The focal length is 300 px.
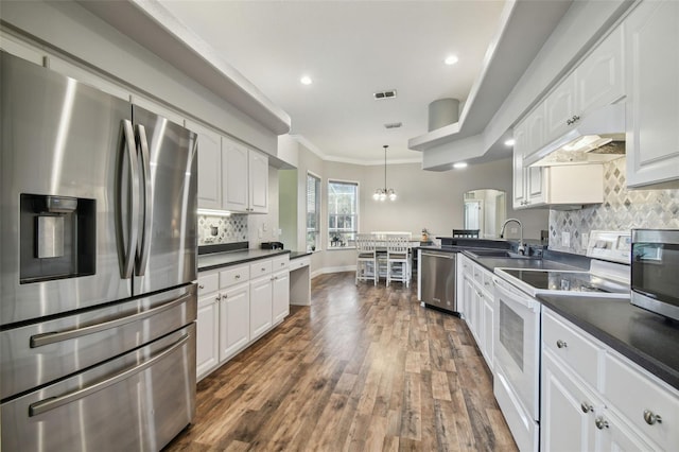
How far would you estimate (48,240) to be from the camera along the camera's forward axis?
1.15m

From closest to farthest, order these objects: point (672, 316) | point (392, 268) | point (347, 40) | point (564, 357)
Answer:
point (672, 316) → point (564, 357) → point (347, 40) → point (392, 268)

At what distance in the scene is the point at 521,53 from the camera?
6.91 ft

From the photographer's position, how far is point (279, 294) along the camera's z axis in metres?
3.45

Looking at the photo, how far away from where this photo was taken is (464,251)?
3.57 meters

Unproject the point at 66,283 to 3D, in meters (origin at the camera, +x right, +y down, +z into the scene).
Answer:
(-1.03, 0.22, 1.14)

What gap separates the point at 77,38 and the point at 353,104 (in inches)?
128

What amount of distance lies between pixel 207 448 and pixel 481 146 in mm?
4092

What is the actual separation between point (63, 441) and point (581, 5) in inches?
119

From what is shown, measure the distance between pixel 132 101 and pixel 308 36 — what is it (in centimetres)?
158

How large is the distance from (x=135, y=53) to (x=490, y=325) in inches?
123

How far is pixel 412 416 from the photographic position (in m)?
1.90

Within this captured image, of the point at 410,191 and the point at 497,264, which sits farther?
the point at 410,191

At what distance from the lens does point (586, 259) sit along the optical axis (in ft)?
6.99

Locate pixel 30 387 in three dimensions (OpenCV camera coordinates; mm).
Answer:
(-1063, 556, 1035)

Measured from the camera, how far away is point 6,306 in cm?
98

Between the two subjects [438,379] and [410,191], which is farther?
[410,191]

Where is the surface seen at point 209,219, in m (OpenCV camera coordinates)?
(-1.38, -0.07, 3.19)

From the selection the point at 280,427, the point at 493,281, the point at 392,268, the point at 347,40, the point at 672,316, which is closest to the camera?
the point at 672,316

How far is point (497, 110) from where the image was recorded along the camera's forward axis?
3141 millimetres

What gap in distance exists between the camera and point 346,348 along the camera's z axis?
2.95 meters

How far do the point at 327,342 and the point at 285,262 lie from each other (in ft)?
3.44

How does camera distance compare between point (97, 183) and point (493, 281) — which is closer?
point (97, 183)
